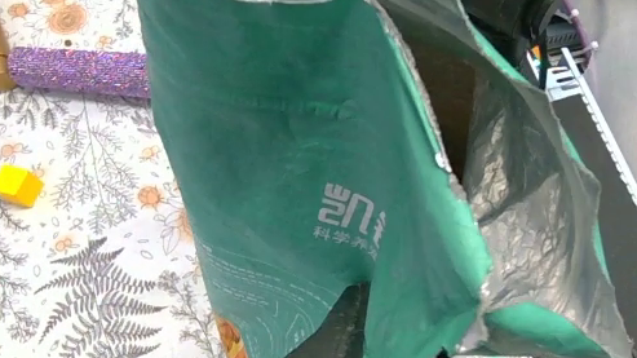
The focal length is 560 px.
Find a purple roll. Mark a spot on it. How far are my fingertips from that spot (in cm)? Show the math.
Where the fingertips would meet: pixel (373, 301), depth ≈ 14.9 cm
Purple roll: pixel (98, 73), depth ≈ 50.5 cm
Forward = object depth − fingertip depth = 50.5 − 14.9 = 35.6 cm
Right of the fingertips ≈ -25.6 cm
Down from the fingertips ≈ -16.3 cm
Total distance = √(forward² + right² + down²) = √(35.6² + (-25.6)² + (-16.3)²) = 46.8 cm
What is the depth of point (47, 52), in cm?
51.0
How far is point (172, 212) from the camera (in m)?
0.49
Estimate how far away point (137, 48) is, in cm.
55.4
